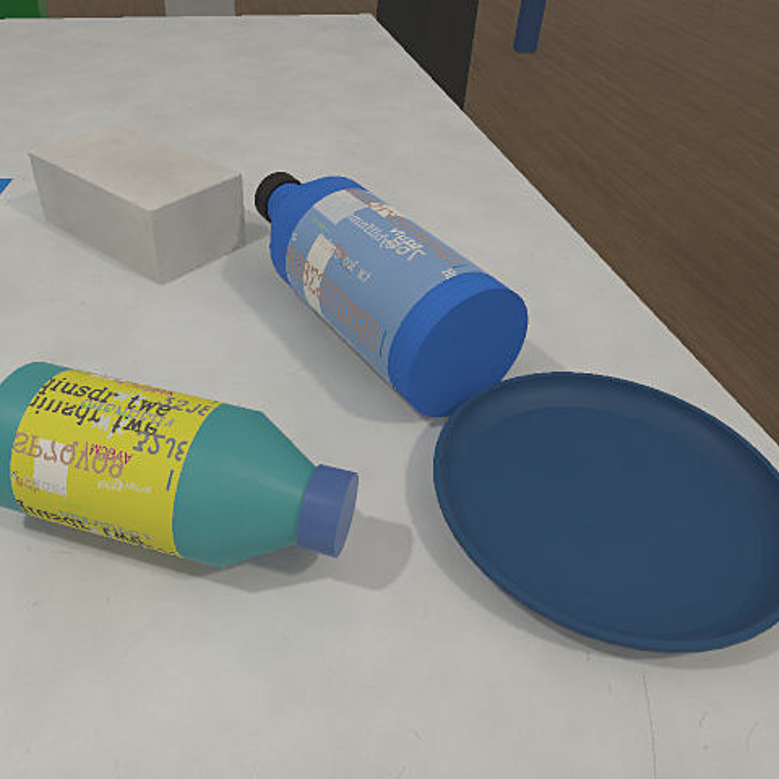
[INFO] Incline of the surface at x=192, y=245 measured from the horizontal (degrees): 90
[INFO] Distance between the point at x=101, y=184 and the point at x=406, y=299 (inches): 8.2
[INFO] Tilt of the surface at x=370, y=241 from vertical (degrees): 66
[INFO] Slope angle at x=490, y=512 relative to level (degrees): 0
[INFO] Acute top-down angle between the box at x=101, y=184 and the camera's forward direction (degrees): 57
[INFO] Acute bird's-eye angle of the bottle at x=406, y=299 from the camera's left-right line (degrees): 55
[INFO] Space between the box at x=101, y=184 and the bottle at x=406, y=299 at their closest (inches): 0.4
